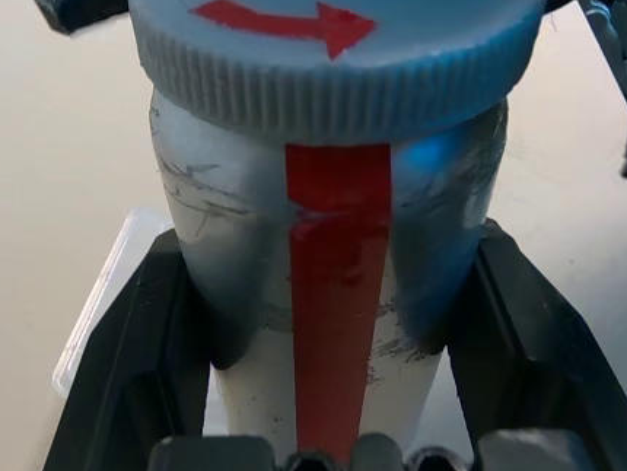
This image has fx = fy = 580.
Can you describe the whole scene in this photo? A scuffed, silvery container with a ribbed white lid sits between two black gripper fingers, seen up close. A red strip runs down its front and a red arrow on the lid points to the right. Behind it is a plain pale surface with a clear, flat-looking object partly hidden on the left.
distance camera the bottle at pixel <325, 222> 7.3 cm.
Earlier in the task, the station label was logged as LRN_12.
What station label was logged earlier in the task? LRN_12
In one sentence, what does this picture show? It shows a close-up of a white-capped, silvery container with red markings between the black fingers of a gripper, over a pale surface.
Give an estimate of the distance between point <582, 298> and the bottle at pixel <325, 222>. 23.5 cm.
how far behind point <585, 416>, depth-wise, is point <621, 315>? 19.1 cm.
